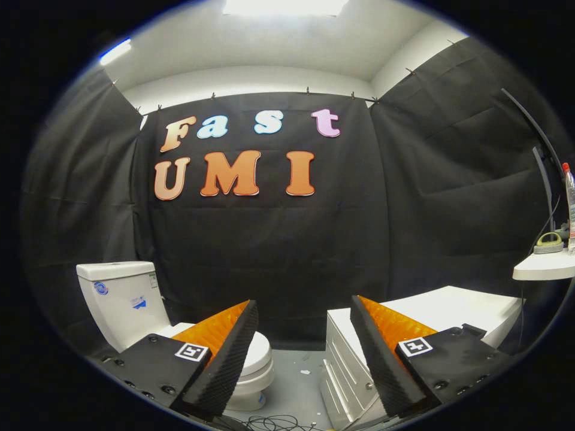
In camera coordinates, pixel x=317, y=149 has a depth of 122cm.
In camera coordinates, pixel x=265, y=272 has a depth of 113cm.
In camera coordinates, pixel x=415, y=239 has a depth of 92cm.
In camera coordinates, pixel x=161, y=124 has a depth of 138cm.
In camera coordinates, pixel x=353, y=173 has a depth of 118cm.
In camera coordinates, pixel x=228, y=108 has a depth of 134cm.
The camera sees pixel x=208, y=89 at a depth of 148cm.
